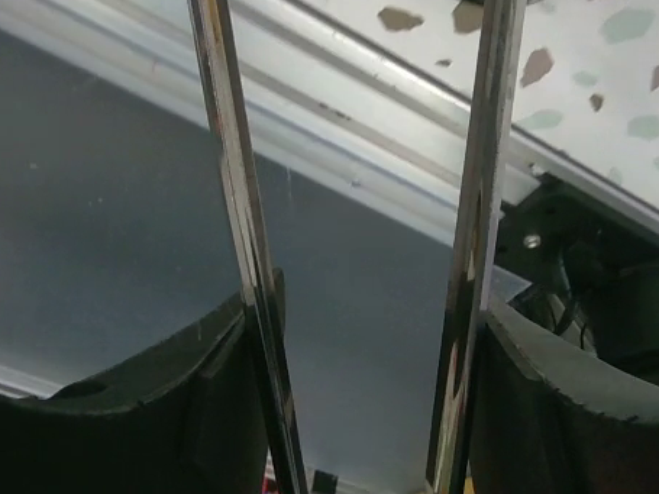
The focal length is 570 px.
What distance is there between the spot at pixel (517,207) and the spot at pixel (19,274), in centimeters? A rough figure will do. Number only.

37

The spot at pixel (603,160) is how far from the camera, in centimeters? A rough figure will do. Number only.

28

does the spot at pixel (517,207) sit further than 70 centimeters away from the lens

nope

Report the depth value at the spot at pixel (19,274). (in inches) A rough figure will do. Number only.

18

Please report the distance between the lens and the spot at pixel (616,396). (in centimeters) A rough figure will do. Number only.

7

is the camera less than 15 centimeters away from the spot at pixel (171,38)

nope

